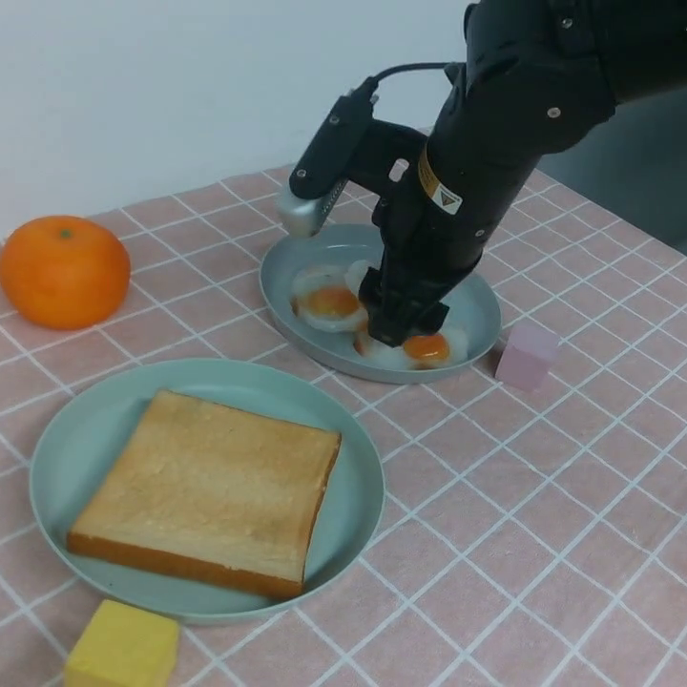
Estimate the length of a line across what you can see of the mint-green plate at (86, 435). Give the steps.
True span ~ 19.2 cm
Opposite edges: (30, 491), (384, 491)
Apparent span = 384 - 30 = 354 px
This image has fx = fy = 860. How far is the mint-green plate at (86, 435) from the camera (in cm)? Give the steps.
Distance = focal length * true span / apparent span = 860 * 19.2 / 354 = 46.6 cm
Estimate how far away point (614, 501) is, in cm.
58.9
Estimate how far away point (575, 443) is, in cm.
62.6
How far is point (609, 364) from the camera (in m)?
0.705
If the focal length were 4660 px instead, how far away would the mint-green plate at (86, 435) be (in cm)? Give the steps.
Distance = focal length * true span / apparent span = 4660 * 19.2 / 354 = 252.7 cm
